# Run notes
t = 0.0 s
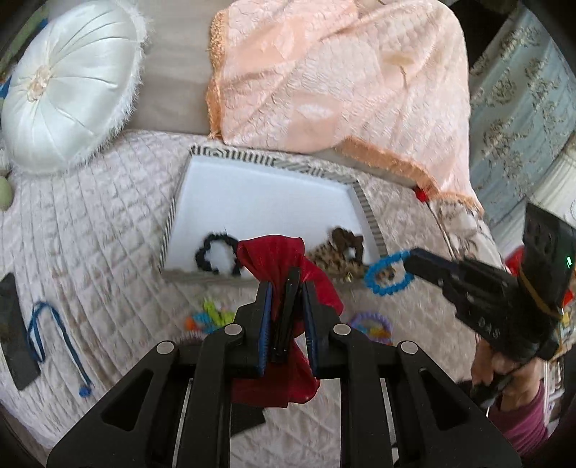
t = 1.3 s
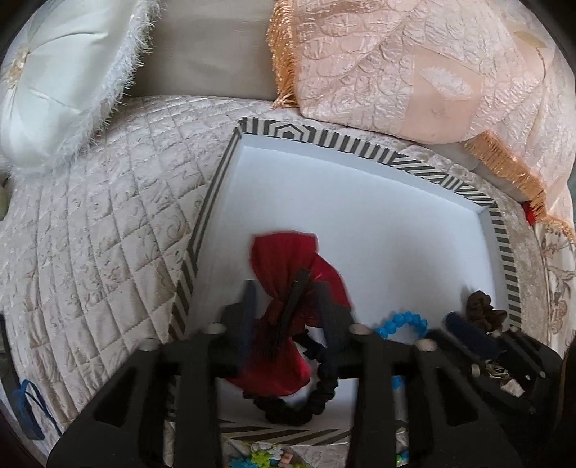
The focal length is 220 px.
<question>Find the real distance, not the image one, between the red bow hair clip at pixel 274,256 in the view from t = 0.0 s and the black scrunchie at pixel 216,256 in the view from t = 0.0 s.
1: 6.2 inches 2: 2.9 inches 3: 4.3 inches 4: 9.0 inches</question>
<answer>1</answer>
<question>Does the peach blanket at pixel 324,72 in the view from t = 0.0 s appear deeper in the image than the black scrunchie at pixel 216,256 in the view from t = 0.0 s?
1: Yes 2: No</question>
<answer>1</answer>
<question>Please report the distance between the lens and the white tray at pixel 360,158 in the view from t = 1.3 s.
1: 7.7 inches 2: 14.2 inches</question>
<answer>1</answer>
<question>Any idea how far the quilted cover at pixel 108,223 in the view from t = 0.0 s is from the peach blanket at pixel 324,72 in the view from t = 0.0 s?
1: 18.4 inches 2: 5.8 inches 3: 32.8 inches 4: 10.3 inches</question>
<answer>1</answer>
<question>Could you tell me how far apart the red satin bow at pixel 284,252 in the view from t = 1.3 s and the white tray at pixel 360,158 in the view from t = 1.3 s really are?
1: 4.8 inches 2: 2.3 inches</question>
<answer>1</answer>
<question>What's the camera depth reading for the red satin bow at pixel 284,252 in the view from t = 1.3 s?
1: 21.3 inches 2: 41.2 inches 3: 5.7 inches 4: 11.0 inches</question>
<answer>3</answer>
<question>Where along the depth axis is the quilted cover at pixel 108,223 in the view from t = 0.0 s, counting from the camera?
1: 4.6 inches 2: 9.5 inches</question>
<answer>2</answer>
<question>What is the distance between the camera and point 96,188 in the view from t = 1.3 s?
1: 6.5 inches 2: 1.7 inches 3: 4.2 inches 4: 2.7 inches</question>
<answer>1</answer>
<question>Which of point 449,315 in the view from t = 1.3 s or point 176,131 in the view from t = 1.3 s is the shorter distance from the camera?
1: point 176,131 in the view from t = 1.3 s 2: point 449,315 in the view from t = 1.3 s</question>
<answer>2</answer>
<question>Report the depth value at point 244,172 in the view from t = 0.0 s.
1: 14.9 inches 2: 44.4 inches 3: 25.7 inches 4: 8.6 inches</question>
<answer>1</answer>
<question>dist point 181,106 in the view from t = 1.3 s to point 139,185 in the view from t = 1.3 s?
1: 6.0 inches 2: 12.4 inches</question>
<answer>1</answer>
